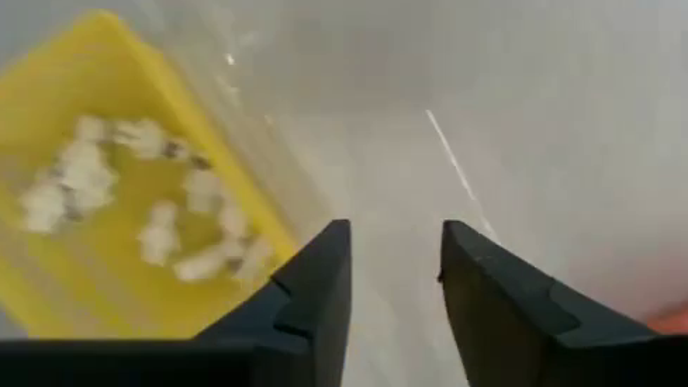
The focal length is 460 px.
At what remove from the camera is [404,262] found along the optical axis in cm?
26.6

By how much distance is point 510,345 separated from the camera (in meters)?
0.072

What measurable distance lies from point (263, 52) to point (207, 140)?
62 mm

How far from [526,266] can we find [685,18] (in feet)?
0.748

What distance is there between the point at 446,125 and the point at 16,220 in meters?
0.210

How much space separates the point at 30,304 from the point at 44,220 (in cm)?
3.8

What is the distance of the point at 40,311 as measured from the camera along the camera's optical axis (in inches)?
8.13

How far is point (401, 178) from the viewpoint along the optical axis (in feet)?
0.813

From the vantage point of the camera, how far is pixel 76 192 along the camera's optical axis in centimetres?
22.5

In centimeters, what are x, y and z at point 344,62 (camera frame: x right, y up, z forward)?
(0.0, 6.5, 22.5)

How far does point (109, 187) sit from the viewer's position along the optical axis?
231 mm

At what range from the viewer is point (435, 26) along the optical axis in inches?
8.70

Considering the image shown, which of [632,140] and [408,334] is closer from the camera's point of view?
[632,140]

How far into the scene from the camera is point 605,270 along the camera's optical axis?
0.904 ft

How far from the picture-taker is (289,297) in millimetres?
70

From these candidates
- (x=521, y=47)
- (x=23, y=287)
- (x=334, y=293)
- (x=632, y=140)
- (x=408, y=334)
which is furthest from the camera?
(x=408, y=334)

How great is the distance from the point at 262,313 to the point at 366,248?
197 mm

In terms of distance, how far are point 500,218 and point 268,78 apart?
14.9cm

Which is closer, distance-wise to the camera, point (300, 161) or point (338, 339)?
point (338, 339)

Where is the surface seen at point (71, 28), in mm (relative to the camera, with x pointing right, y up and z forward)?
(-97, 59, 164)

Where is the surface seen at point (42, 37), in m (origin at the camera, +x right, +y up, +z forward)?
(-0.140, 0.073, 0.216)

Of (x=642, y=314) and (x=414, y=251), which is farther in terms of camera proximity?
(x=642, y=314)

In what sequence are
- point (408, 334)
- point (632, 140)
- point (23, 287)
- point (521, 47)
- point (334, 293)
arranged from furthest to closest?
point (408, 334)
point (632, 140)
point (521, 47)
point (23, 287)
point (334, 293)
